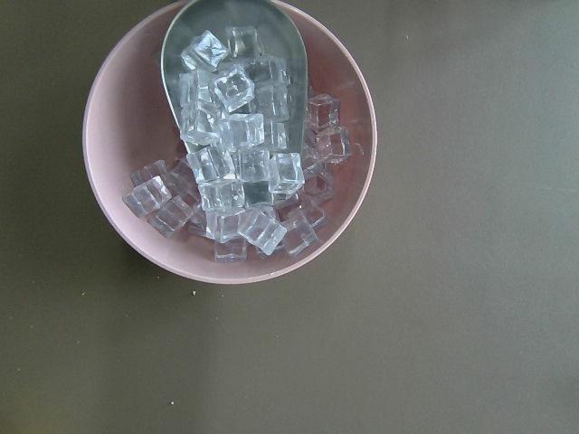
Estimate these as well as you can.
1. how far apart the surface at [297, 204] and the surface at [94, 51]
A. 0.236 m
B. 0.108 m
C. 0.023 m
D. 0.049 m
A. 0.236 m
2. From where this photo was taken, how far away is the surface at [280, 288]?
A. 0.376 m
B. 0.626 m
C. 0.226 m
A. 0.376 m
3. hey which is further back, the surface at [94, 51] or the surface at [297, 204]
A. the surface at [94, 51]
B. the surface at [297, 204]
A. the surface at [94, 51]
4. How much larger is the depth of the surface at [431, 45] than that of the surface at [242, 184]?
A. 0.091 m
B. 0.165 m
A. 0.091 m
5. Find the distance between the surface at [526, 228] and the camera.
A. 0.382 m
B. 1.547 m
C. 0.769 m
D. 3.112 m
A. 0.382 m
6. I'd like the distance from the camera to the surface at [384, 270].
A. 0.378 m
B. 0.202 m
A. 0.378 m
